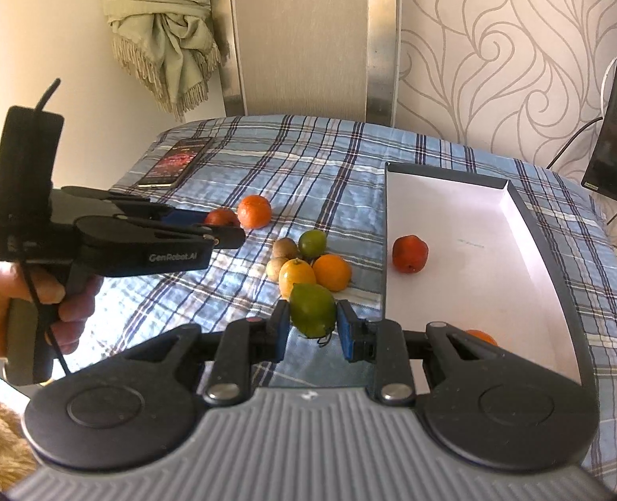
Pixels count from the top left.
> Find the depth of the spot at (314, 294).
(1) 7.1 centimetres (2) 14.0 centimetres
2
> Which has more distance from the camera: the spot at (428, 344) or the spot at (446, 233)?
(1) the spot at (428, 344) (2) the spot at (446, 233)
2
> Identify the one closer to the camera: the spot at (235, 258) or the spot at (468, 89).
(1) the spot at (235, 258) (2) the spot at (468, 89)
1
> Give me the depth of the spot at (451, 65).
(1) 194.0 centimetres (2) 72.4 centimetres (3) 44.3 centimetres (4) 118.5 centimetres
3
> What's the camera depth reading for the spot at (87, 290)?
(1) 14.7 centimetres (2) 27.8 centimetres (3) 7.8 centimetres
1
> Can you measure the spot at (235, 258) to the spot at (446, 233)?
(1) 70.1 centimetres (2) 48.0 centimetres (3) 32.8 centimetres (4) 22.4 centimetres
4
